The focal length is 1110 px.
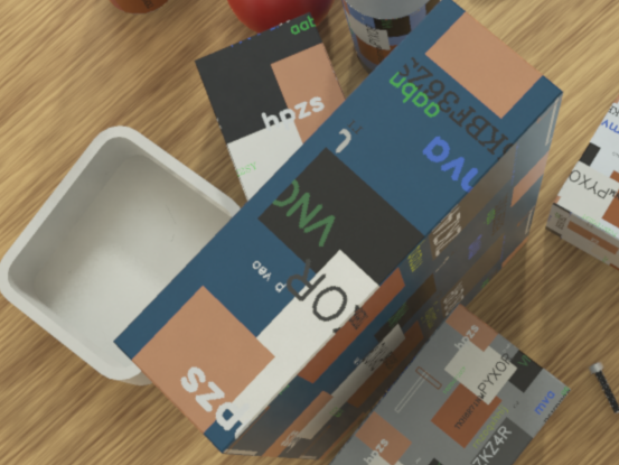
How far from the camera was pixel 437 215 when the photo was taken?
0.41m

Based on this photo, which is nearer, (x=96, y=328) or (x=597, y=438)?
(x=597, y=438)

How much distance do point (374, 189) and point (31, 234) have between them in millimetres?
332

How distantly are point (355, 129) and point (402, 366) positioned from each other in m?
0.26

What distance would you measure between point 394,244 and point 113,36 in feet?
1.32

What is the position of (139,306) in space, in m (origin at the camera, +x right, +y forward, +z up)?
(-0.108, 0.705, -0.047)

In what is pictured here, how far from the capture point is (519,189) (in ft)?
1.65

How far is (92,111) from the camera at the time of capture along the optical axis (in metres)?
0.74

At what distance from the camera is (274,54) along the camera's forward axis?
2.173ft

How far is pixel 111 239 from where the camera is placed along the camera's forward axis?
28.22 inches

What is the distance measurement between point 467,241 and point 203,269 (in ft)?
0.44

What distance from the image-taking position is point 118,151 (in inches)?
27.94

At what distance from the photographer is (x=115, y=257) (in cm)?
71.4

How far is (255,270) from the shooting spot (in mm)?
413

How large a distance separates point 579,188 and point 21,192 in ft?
1.18

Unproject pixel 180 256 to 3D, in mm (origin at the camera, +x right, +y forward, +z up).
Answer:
(-82, 708, -15)

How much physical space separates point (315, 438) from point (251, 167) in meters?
0.17

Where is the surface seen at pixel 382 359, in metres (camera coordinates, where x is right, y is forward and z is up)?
(0.036, 0.553, -0.063)

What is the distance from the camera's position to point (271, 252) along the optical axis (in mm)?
413
